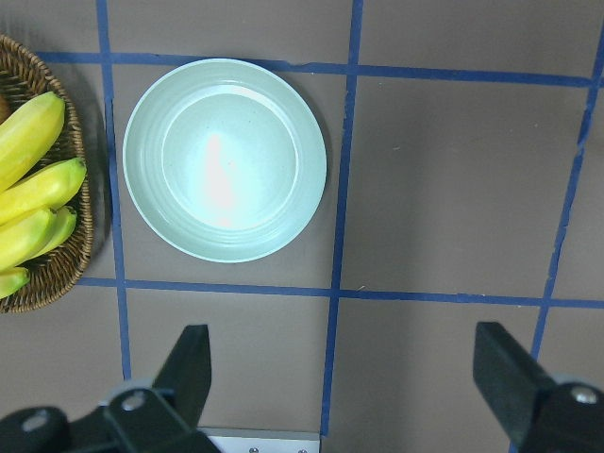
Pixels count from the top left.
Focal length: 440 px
Pushing the basket at (25, 77) from its right side in the image, would it travel toward the middle or the edge of the photo?
Answer: the edge
Which way must the camera pan, left or right, for the basket at (25, 77) to arrive at the middle of the frame?
Answer: left
